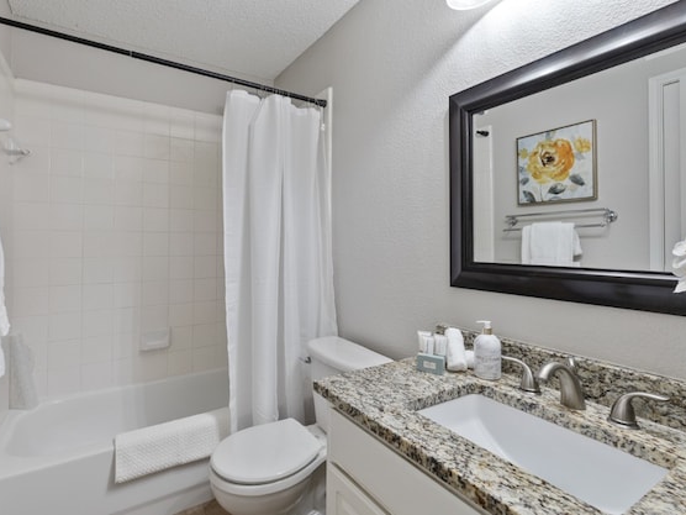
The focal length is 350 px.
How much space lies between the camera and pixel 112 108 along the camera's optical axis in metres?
2.06

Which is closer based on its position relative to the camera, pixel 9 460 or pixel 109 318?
pixel 9 460

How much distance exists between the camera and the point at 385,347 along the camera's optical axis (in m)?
1.61

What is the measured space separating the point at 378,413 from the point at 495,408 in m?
0.36

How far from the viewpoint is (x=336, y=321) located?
190 cm

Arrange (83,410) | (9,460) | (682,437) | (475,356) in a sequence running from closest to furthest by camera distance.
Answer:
1. (682,437)
2. (475,356)
3. (9,460)
4. (83,410)

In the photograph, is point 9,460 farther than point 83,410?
No

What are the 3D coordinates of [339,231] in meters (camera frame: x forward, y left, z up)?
(1.90, 0.02, 0.14)

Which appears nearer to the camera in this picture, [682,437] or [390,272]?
[682,437]

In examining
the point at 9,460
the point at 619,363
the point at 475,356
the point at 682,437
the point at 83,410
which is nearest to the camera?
the point at 682,437

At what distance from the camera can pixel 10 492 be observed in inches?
47.8

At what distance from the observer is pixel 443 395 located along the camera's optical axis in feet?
3.17

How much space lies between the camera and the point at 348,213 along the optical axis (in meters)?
1.83

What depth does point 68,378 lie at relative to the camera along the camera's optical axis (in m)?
1.94

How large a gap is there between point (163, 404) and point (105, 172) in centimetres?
149

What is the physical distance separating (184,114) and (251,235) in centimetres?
121

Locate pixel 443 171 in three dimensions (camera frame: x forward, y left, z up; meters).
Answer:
(1.34, -0.37, 0.33)

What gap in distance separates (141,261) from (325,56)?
1665mm

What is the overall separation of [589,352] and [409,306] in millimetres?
647

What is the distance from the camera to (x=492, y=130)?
120 centimetres

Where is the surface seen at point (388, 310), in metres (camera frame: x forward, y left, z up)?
(1.60, -0.20, -0.24)

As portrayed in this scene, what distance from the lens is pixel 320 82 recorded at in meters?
2.05

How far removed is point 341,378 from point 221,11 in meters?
1.87
